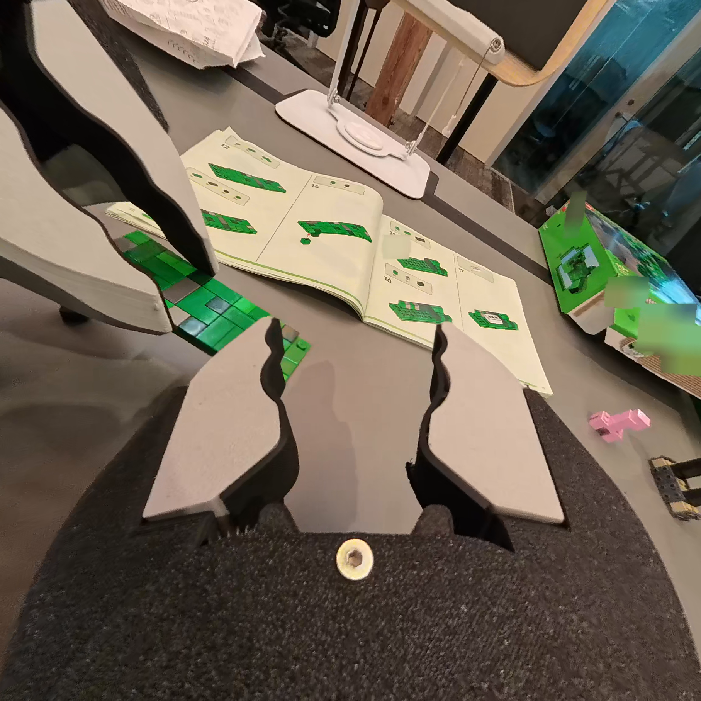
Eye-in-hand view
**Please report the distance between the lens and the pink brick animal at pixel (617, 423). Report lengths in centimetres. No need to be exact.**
Roughly 28 cm

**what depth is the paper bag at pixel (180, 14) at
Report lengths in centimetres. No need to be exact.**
Roughly 33 cm

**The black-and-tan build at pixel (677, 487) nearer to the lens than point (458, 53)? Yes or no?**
Yes

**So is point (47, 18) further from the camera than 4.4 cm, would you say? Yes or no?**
Yes

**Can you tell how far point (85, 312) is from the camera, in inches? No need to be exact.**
Roughly 4 in

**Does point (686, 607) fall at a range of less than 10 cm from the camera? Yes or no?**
No

